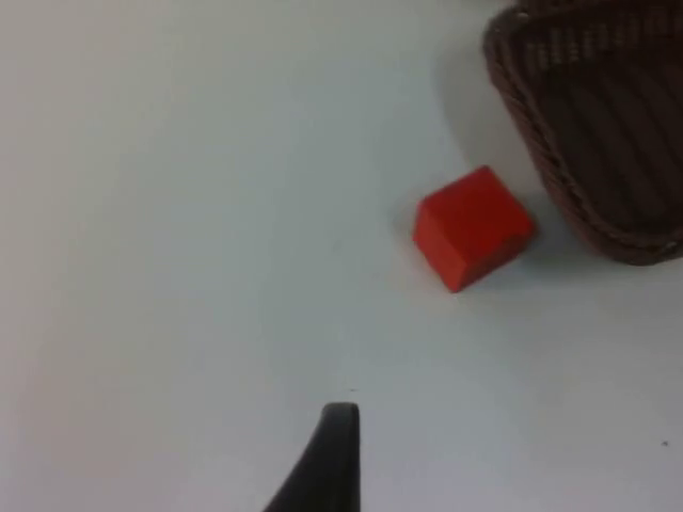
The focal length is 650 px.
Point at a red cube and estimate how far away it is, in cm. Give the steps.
Pixel: (473, 228)
Edges: (425, 254), (515, 200)
Apparent span = sqrt((515 - 425)^2 + (254 - 200)^2) = 105 px
Real span: about 6.4 cm
Distance from the camera = focal length * real span / apparent span = 650 * 6.4 / 105 = 39.6 cm
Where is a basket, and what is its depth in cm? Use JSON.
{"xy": [587, 72], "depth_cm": 46.2}
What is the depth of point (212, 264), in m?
0.417
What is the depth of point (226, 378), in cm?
38.6
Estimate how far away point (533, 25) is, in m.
0.427
